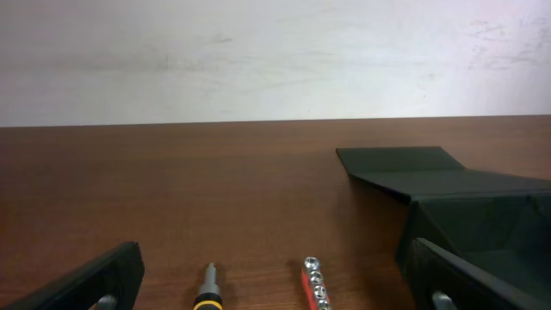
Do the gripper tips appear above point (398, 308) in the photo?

Yep

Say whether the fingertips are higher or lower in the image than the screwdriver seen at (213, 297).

Higher

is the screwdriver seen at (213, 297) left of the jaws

Yep

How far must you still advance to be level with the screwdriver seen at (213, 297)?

9.2 cm

